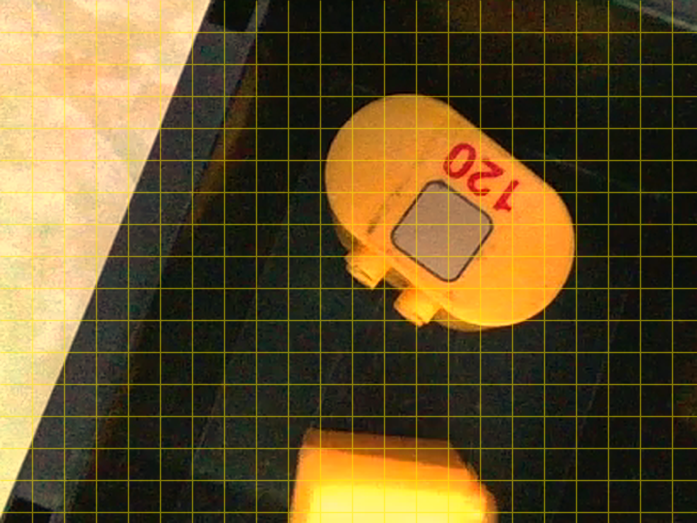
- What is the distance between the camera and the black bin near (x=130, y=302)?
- 11.0 cm.
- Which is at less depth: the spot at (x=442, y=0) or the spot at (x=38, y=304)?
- The spot at (x=442, y=0).
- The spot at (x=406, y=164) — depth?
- 15.6 cm.
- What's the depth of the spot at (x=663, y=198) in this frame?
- 18.5 cm.
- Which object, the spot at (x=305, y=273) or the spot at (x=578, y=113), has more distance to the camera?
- The spot at (x=305, y=273).
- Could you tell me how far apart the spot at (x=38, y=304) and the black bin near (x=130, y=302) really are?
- 9.4 cm.
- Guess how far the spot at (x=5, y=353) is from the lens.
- 18.7 cm.
